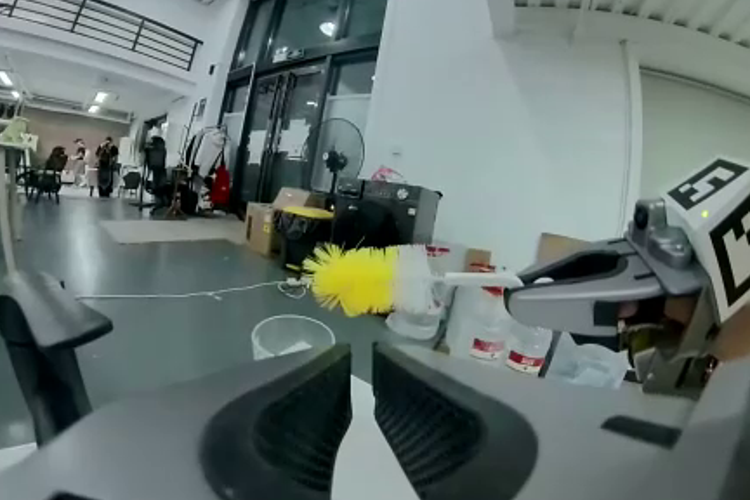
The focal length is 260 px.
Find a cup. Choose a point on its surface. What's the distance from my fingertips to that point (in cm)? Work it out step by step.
Where the fingertips would meet: pixel (372, 338), depth ~ 11.0 cm
Cup: pixel (294, 335), depth ~ 26.0 cm
Ahead = object depth - fingertip depth = 26.0 - 11.0 = 15.0 cm
Right of the fingertips ~ -7.2 cm
Down from the fingertips ~ 7.1 cm
Distance = sqrt(ahead**2 + right**2 + down**2) = sqrt(15.0**2 + (-7.2)**2 + 7.1**2) = 18.1 cm
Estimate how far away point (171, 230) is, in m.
2.689
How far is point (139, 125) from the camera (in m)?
5.527
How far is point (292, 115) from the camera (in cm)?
354.9
